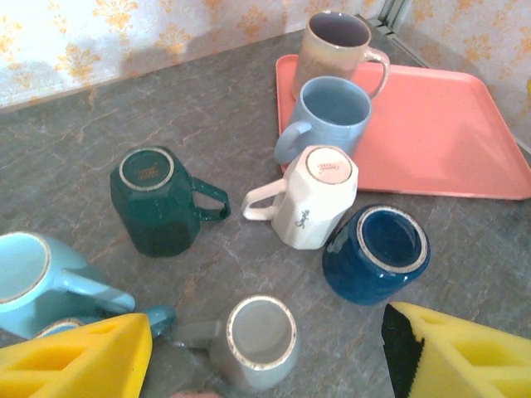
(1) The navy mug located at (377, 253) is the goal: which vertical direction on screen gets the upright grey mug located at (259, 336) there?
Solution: Up
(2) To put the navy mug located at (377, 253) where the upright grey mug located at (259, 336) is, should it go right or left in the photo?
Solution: Left
